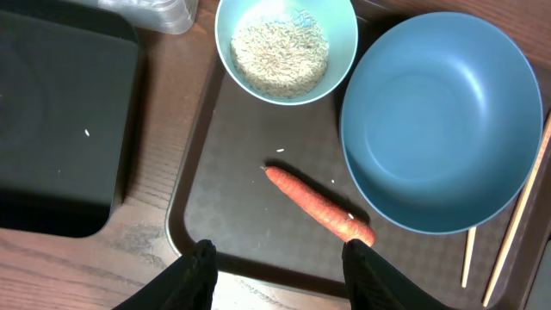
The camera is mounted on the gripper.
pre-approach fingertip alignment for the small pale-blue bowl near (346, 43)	6.1 cm right, then 5.3 cm up
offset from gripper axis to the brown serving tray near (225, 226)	5.2 cm left, then 11.5 cm down
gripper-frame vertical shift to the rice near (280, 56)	4.1 cm up
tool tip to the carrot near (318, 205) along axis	15.0 cm
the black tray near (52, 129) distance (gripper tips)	27.0 cm
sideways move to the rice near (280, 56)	0.2 cm right
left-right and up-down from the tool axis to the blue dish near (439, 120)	17.4 cm right, then 2.6 cm down
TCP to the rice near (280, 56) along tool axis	20.3 cm
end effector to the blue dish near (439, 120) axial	21.5 cm
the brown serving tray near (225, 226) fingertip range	19.7 cm
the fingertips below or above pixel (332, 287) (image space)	above
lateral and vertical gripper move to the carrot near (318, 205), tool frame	4.0 cm right, then 8.9 cm down
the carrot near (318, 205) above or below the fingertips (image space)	above
